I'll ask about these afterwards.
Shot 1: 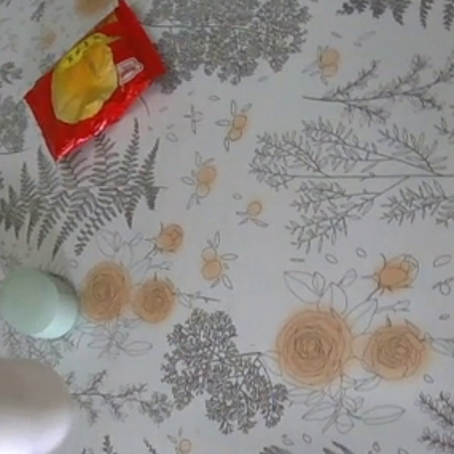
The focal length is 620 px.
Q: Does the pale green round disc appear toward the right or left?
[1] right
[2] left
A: [2] left
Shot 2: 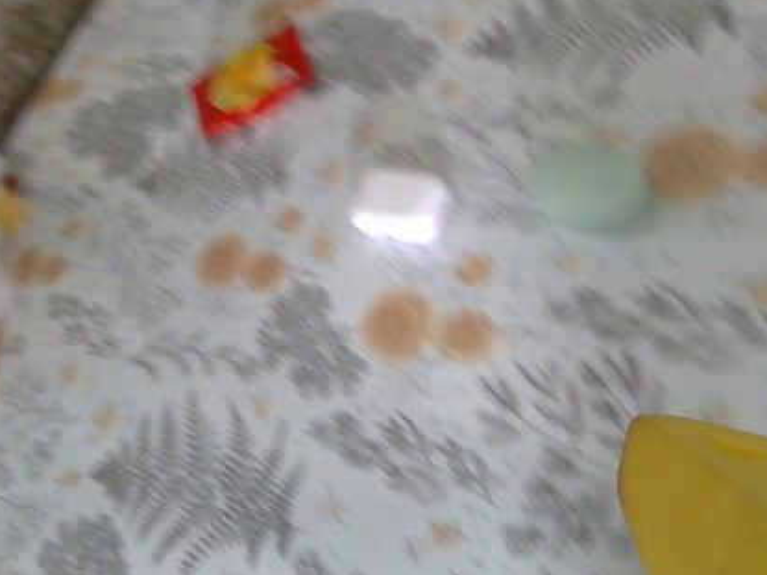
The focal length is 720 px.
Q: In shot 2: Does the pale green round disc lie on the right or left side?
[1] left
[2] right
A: [2] right
